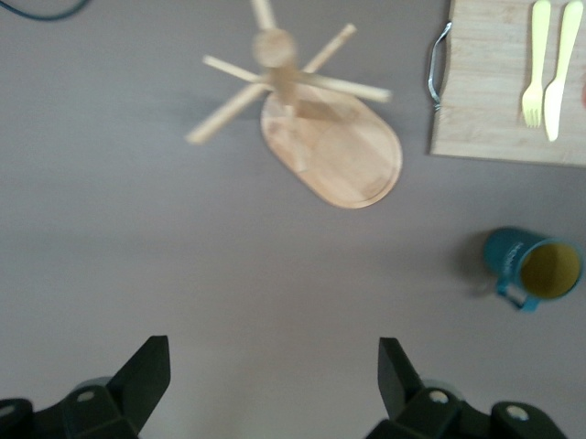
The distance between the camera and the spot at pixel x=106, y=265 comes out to 0.557 m.
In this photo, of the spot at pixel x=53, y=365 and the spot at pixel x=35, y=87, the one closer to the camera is the spot at pixel x=35, y=87.
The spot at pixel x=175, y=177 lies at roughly 0.530 m from the camera.
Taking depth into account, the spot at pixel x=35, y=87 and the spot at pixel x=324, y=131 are 0.424 m apart.
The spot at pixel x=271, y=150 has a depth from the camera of 0.519 m.
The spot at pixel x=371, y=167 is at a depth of 0.511 m.
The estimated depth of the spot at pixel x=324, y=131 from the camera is 0.502 m.
